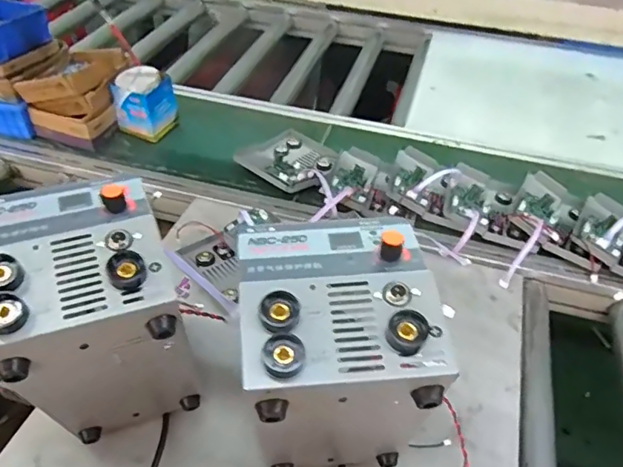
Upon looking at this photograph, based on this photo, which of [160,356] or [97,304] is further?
[160,356]

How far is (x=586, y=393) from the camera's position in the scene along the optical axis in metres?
1.547

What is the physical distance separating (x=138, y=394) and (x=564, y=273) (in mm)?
715

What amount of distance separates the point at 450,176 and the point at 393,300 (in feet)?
1.956

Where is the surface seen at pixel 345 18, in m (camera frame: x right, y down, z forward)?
(0.103, -0.656, 1.743)

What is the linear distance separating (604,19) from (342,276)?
20.06 inches

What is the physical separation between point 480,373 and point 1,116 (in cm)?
100.9

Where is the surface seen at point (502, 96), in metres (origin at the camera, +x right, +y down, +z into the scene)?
(0.471, -0.325, 1.366)

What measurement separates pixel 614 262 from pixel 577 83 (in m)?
0.744

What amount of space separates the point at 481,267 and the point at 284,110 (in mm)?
601

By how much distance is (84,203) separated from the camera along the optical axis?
46.8 centimetres

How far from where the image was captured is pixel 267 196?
3.198 ft

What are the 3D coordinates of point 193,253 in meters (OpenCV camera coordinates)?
(-0.192, 0.038, 0.830)

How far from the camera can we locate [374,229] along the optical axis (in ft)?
1.542

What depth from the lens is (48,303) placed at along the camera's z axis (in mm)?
391

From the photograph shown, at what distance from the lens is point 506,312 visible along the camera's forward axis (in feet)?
2.621

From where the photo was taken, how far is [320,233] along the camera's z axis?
0.463 metres

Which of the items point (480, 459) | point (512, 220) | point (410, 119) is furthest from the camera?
point (410, 119)

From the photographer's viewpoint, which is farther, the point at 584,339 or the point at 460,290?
the point at 584,339

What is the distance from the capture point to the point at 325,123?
3.922 feet

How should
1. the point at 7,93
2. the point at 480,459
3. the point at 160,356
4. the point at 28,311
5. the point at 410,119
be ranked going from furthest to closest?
1. the point at 410,119
2. the point at 7,93
3. the point at 480,459
4. the point at 160,356
5. the point at 28,311

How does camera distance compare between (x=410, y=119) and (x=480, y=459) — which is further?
(x=410, y=119)

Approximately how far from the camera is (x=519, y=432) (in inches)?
25.23
